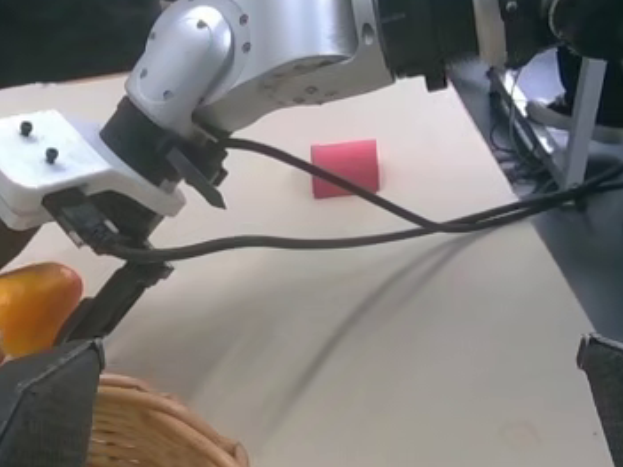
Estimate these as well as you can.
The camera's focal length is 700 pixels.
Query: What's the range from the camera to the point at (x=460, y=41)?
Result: 12.2 inches
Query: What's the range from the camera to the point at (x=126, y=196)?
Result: 12.7 inches
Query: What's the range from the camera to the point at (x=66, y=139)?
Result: 12.4 inches
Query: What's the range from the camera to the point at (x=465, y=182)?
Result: 20.3 inches
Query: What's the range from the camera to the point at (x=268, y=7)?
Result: 12.3 inches
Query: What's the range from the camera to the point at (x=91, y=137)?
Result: 12.6 inches
